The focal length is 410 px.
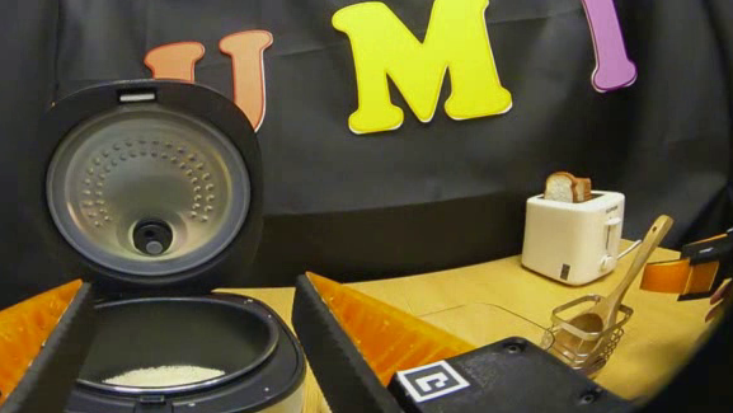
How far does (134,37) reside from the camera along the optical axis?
31.49 inches

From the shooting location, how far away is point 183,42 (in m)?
0.803

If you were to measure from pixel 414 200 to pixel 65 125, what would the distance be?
64.7 cm

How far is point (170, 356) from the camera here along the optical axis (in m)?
0.366

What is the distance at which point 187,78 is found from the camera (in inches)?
31.94

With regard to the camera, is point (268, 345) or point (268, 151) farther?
point (268, 151)

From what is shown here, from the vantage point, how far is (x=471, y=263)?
850 millimetres

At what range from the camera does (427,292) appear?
0.746 m

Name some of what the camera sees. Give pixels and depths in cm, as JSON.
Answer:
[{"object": "rice cooker", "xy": [177, 403], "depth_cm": 20.2}]

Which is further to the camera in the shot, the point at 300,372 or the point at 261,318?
the point at 261,318

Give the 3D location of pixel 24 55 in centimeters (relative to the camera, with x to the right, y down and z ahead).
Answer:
(-81.5, -39.7, 65.2)

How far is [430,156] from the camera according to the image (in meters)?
0.792

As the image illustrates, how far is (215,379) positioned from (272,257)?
2.018 feet

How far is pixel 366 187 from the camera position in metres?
0.807

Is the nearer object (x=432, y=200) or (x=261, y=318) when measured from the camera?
(x=261, y=318)

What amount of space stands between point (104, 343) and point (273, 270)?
53.1 cm

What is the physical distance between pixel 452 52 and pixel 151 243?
2.177 ft

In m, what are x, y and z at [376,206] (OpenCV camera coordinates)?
(0.021, 0.001, 0.808)
